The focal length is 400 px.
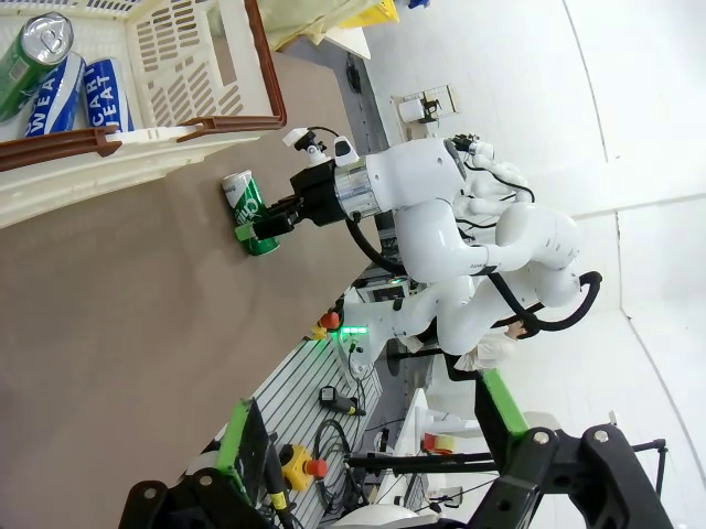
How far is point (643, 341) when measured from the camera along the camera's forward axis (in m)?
3.372

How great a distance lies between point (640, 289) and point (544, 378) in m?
1.915

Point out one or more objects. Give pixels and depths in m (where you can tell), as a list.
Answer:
- Shopping basket (167, 126)
- green can (33, 61)
- blue can (105, 93): 0.337 m

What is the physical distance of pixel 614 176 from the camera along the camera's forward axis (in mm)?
3818

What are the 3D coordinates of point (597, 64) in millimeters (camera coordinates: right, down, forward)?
(2619, -2441, 3372)

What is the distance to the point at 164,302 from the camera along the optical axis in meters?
0.465

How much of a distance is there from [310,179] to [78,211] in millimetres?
309

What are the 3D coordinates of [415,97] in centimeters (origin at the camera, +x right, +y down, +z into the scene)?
(42.5, -144.8, 282.1)

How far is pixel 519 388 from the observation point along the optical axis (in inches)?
142.25

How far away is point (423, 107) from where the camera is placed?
276.5 centimetres

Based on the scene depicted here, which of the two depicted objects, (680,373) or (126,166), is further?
(680,373)

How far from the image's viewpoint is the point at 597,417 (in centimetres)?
274.4

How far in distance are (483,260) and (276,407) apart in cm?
56.2

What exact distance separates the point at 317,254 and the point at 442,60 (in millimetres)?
4311

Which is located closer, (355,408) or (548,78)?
(355,408)

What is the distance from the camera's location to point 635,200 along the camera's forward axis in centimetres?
378.3

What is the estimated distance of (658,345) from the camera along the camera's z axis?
318.8 cm

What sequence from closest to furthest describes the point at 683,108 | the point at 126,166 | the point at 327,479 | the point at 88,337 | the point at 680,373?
the point at 126,166 < the point at 88,337 < the point at 327,479 < the point at 680,373 < the point at 683,108
